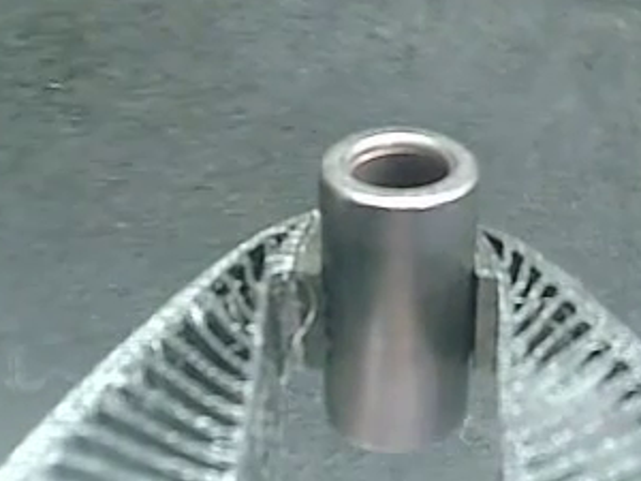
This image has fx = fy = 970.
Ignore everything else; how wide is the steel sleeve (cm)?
roughly 1.9 cm
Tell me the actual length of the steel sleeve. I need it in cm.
About 4.1 cm.
